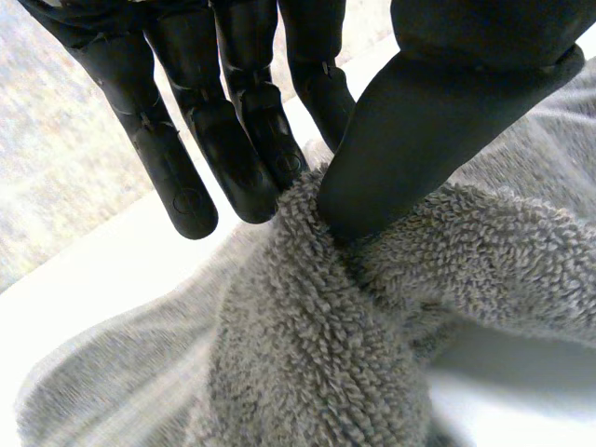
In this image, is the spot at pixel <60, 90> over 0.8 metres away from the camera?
No
